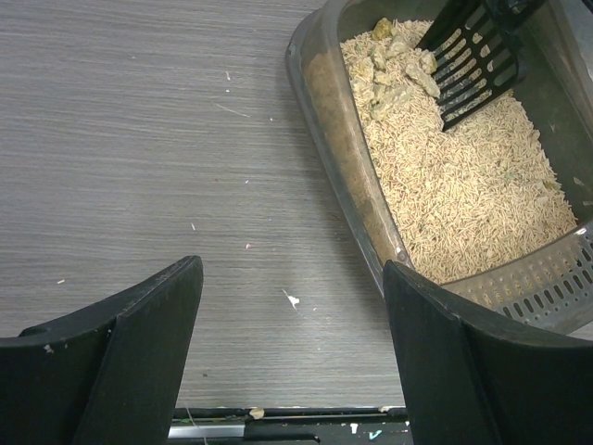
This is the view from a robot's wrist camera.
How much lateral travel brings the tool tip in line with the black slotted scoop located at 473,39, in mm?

right: 166 mm

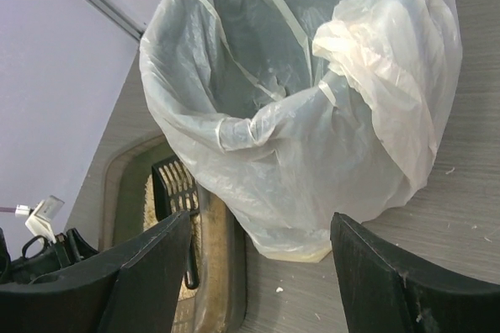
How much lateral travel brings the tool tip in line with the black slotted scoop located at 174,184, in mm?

left: 150 mm

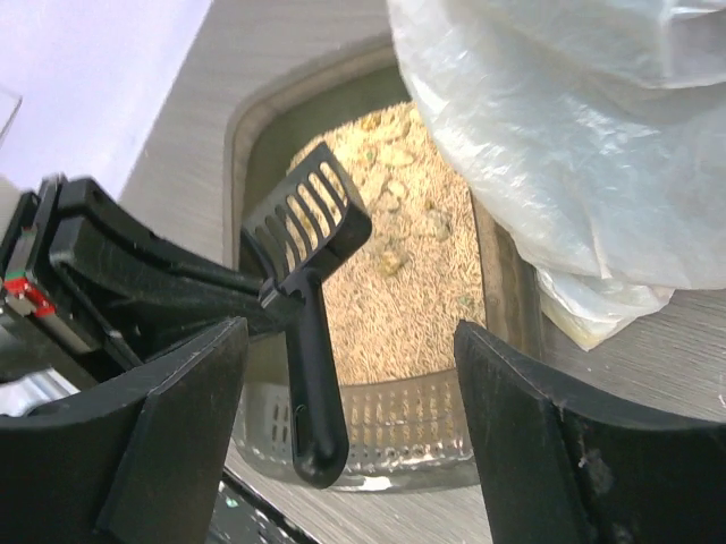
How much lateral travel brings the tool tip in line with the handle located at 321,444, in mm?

left: 10 mm

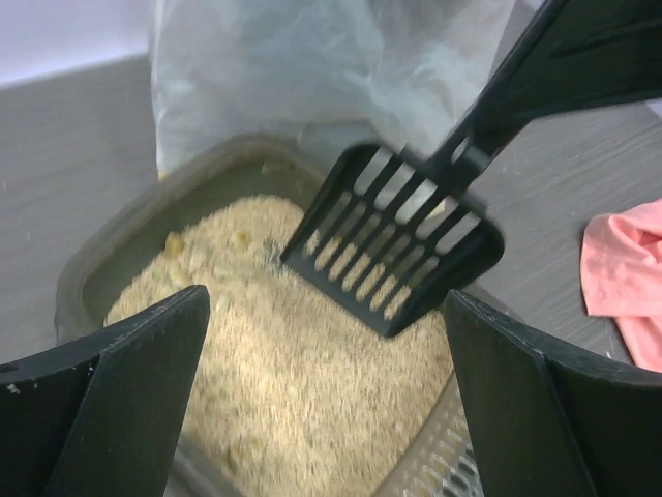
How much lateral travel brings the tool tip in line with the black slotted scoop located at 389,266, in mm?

right: 37 mm

